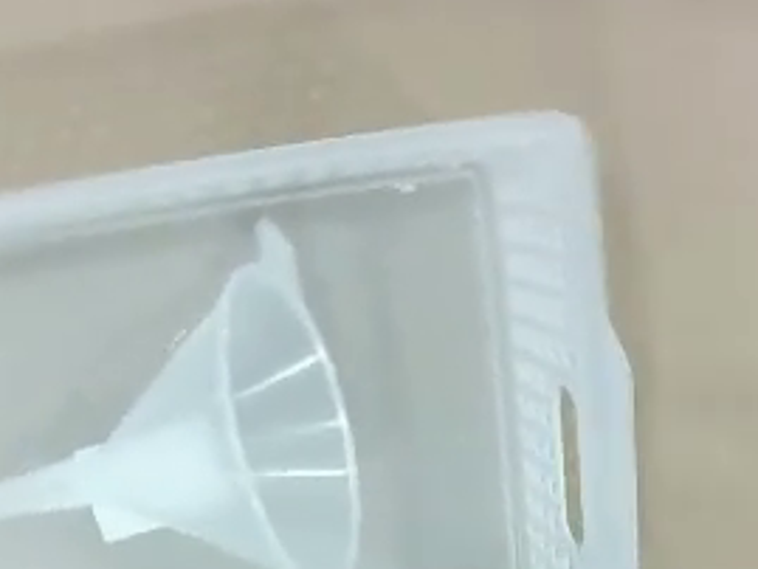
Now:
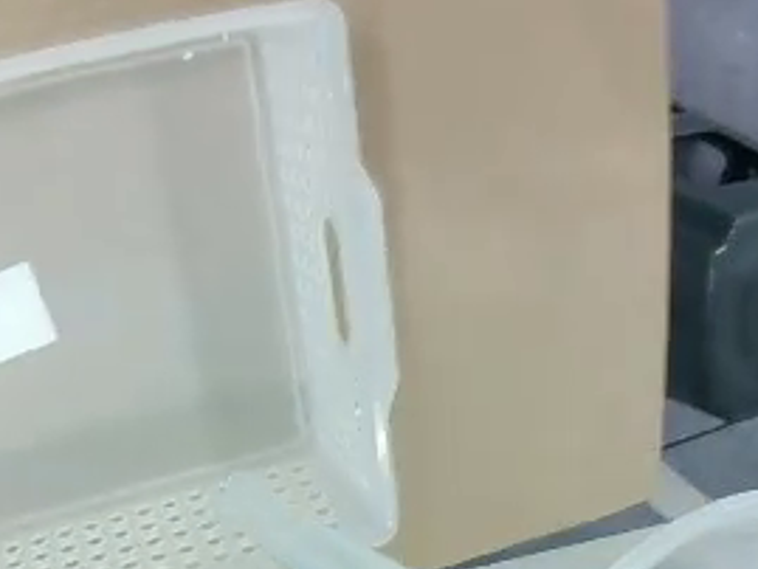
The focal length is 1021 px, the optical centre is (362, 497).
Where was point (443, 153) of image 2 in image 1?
[702, 322]
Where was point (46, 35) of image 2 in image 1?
[245, 149]
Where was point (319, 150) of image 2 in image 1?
[558, 303]
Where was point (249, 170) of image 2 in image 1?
[475, 327]
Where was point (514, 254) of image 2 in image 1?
out of view
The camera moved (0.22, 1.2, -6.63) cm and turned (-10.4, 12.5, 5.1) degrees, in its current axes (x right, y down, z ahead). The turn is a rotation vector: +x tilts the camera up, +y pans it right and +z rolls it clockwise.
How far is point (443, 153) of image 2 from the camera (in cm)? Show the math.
Match in image 1: (702, 322)
Lens distortion: too large to triangulate
Depth by eye ≈ 42.4 cm
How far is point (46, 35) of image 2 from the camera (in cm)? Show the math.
Match in image 1: (245, 149)
Lens distortion: too large to triangulate
Depth by eye ≈ 34.6 cm
